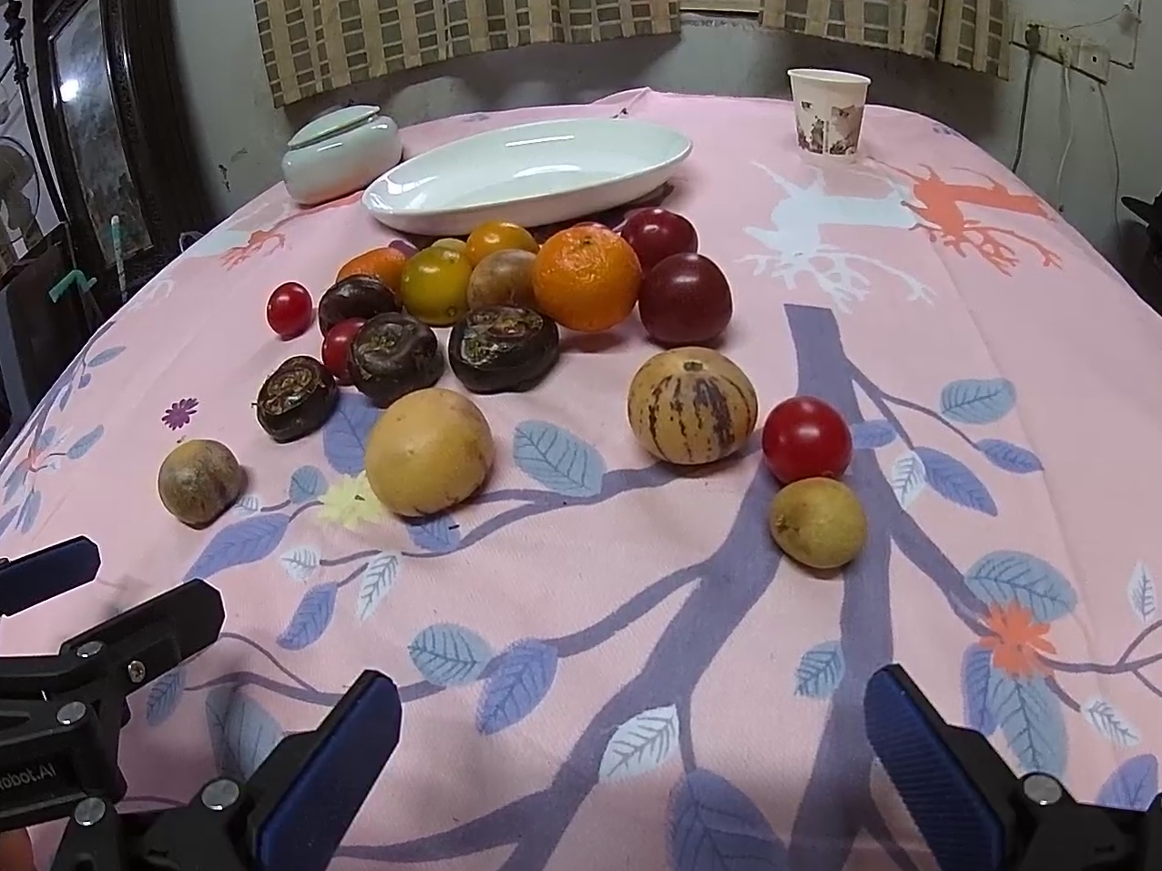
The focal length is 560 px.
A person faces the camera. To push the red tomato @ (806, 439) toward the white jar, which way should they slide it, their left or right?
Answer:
right
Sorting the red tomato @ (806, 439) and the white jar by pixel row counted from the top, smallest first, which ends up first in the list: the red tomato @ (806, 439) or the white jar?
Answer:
the white jar
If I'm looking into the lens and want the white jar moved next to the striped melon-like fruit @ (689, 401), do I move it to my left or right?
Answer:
left
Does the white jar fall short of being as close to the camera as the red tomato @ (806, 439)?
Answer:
yes
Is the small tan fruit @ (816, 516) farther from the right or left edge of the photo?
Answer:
left
